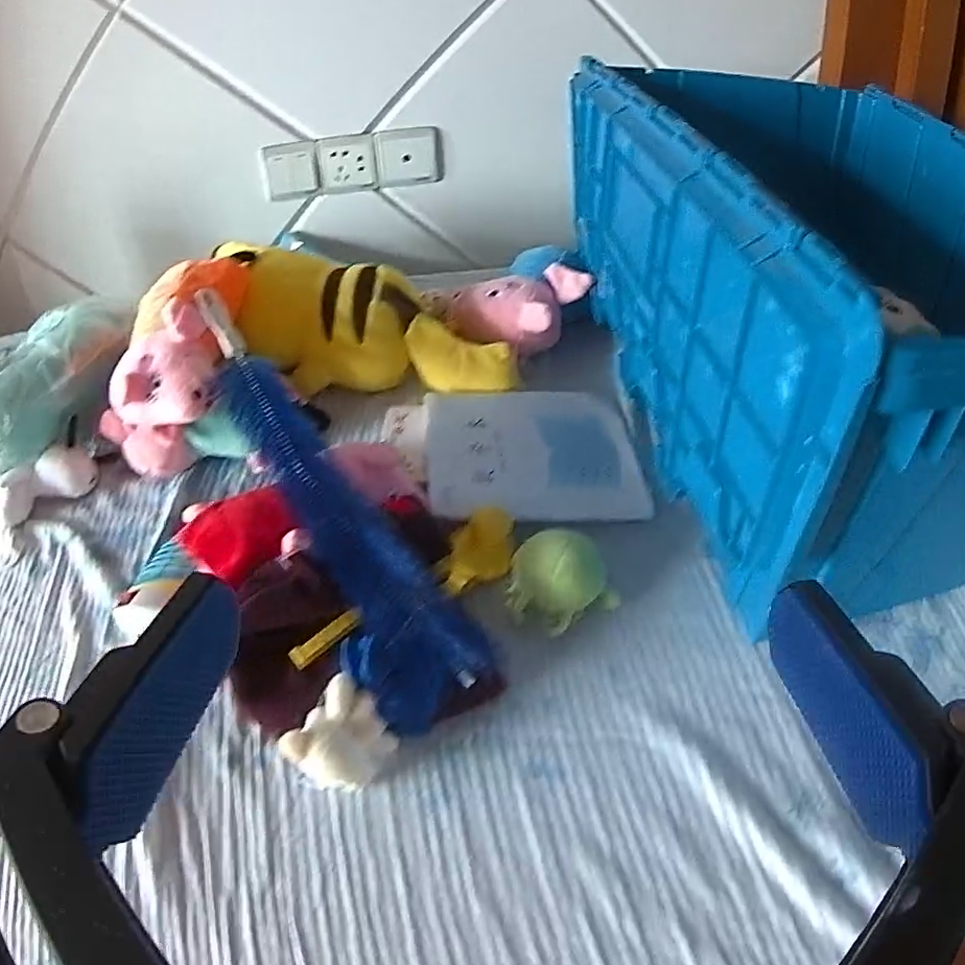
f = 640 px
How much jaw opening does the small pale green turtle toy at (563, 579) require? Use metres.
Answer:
0.080 m wide.
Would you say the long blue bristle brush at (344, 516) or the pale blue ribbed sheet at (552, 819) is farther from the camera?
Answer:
Looks like the long blue bristle brush.
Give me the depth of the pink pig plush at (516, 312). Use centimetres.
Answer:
It's about 67.3 cm away.
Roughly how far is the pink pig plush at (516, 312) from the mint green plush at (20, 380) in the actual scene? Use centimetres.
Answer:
Just about 51.9 cm.
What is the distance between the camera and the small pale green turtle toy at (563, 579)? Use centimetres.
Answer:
Somewhere near 44.5 cm.
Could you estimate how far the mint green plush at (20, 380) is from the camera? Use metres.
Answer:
Somewhere near 0.498 m.
